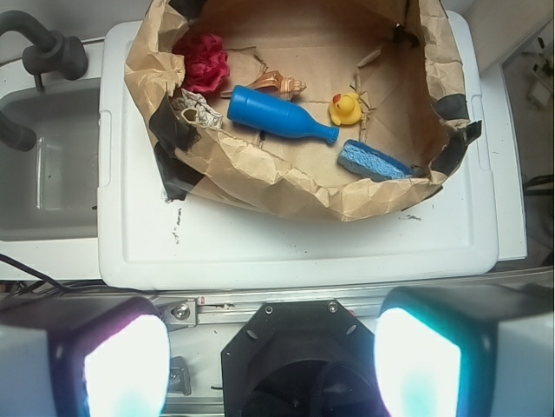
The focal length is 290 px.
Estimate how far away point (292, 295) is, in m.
0.294
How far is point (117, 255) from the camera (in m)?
0.309
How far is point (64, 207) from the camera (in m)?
0.404
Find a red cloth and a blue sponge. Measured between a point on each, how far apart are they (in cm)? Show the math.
Red cloth: at (206, 69), depth ~ 26.8 cm
Blue sponge: at (359, 158), depth ~ 26.2 cm
Gap in the image plane ~ 16.7 cm
Depth gap = 26.8 - 26.2 = 0.6 cm
Distance = sqrt(gap in the image plane**2 + depth gap**2) = sqrt(16.7**2 + 0.6**2) = 16.7 cm
